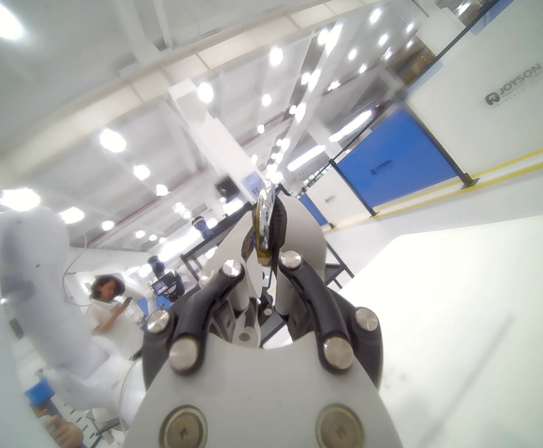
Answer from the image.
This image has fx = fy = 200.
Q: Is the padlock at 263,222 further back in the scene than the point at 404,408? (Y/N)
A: N
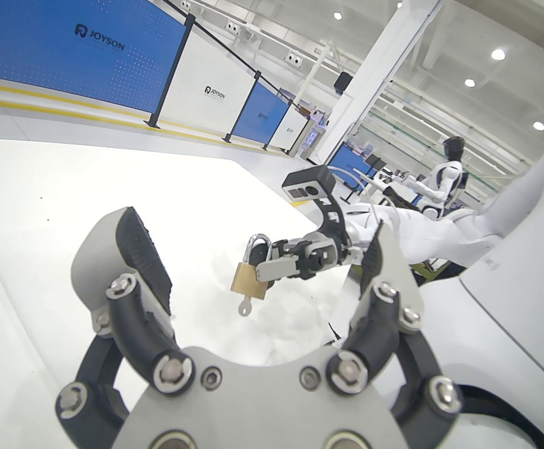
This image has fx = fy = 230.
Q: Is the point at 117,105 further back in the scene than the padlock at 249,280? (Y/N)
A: Y
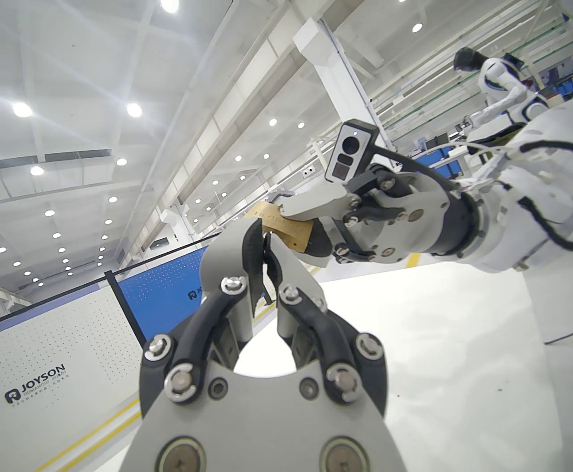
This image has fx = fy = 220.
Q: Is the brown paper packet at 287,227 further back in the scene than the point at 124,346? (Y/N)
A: N
